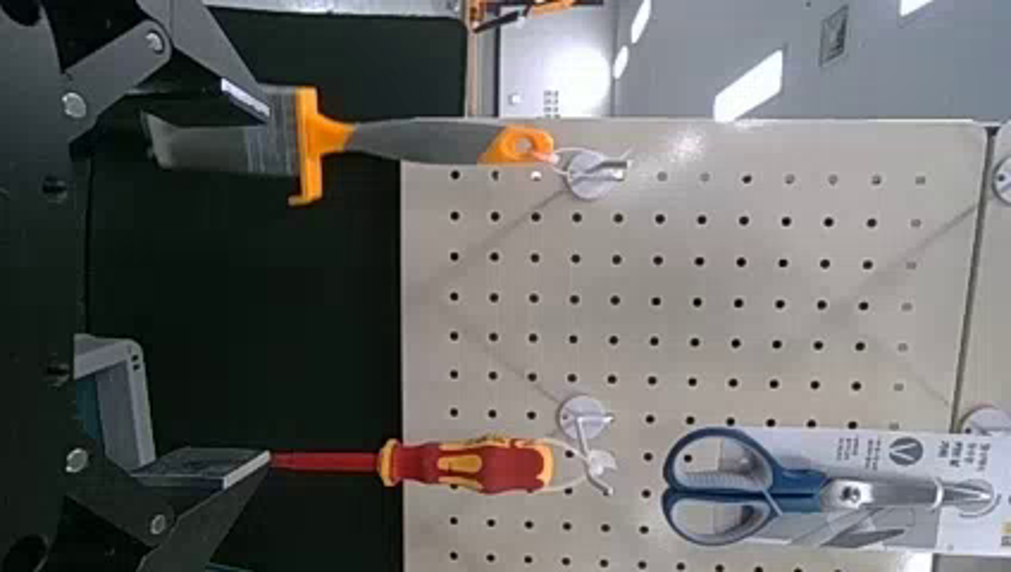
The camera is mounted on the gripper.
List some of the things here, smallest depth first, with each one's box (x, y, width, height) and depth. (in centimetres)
blue handled scissors: [663, 427, 329, 119], 28.4 cm
red yellow screwdriver: [272, 436, 281, 57], 28.8 cm
white pegboard: [403, 119, 582, 453], 35.8 cm
white pegboard hook: [551, 148, 81, 52], 35.9 cm
white pegboard hook: [558, 396, 60, 100], 37.3 cm

